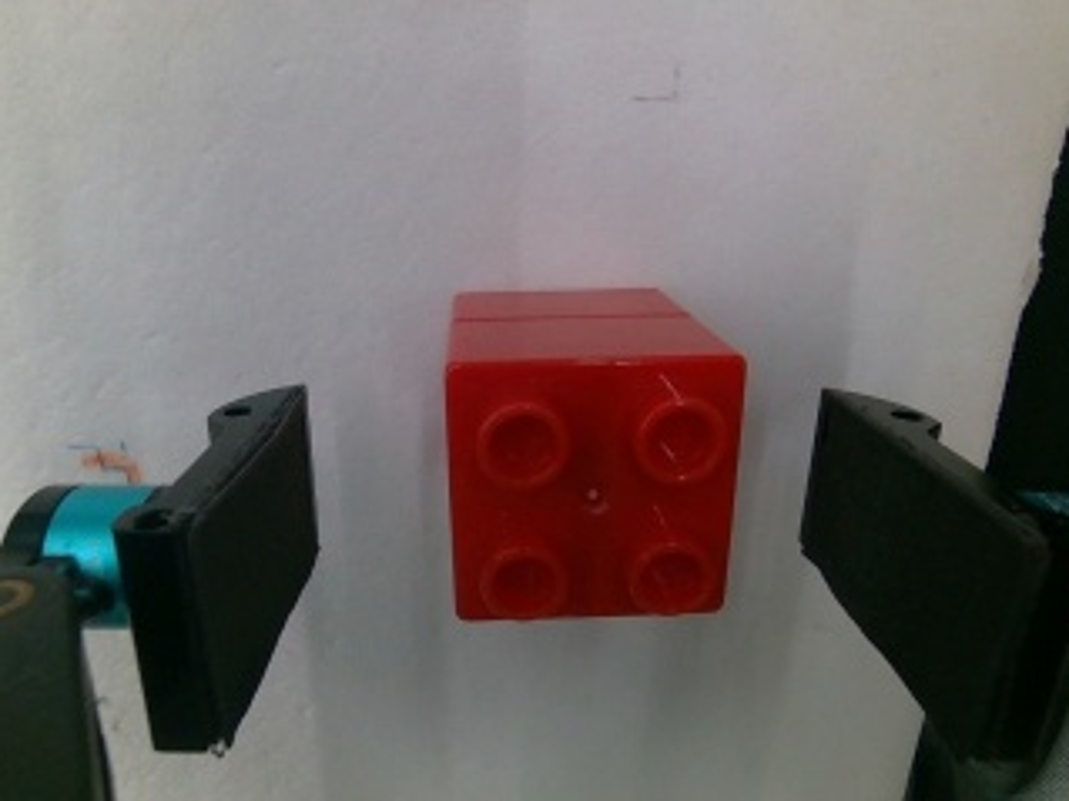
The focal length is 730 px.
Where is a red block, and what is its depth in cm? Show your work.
Pixel: (594, 383)
Edges: (451, 456), (736, 451)
Apparent size = √((736 - 451)² + (456 - 451)²) = 285 px
Real size ≈ 2.9 cm
Depth = focal length × real size / apparent size = 730 × 2.9 / 285 = 7.4 cm
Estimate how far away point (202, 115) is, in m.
0.10
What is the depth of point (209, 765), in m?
0.14
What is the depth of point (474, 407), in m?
0.07
